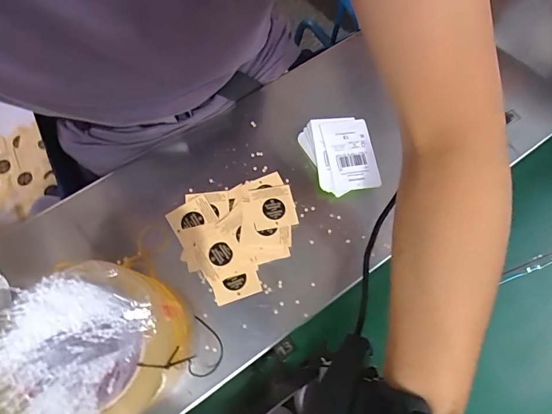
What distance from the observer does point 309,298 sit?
34.9 cm

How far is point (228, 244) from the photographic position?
1.172 ft

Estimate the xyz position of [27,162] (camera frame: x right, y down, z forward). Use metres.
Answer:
(-0.384, -0.068, 0.563)

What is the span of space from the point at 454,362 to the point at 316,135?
0.253 m

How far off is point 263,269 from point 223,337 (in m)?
0.072

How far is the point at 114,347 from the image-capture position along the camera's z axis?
219 mm

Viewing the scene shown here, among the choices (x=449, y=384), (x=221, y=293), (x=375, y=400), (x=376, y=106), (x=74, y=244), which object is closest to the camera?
(x=449, y=384)

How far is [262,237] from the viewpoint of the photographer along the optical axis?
1.176 feet

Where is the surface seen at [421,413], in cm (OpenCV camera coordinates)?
(7.8, 11.1, 19.9)

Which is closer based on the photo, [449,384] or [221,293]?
[449,384]

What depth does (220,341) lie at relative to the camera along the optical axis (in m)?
0.331

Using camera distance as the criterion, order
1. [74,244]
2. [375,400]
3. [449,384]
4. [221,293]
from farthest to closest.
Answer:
[74,244], [221,293], [375,400], [449,384]

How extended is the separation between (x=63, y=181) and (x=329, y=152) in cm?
29.6

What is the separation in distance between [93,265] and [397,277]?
0.197 meters

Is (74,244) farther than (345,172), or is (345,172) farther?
(74,244)

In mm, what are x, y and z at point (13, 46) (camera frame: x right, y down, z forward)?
(-137, -83, 189)

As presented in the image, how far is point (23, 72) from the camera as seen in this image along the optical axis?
210mm

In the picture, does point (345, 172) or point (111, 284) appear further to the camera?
point (345, 172)

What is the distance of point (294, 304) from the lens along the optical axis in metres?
0.345

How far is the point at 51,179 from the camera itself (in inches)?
21.62

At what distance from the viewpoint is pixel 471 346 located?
0.201 meters

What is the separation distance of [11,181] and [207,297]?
0.418m

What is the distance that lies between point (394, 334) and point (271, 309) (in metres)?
0.139
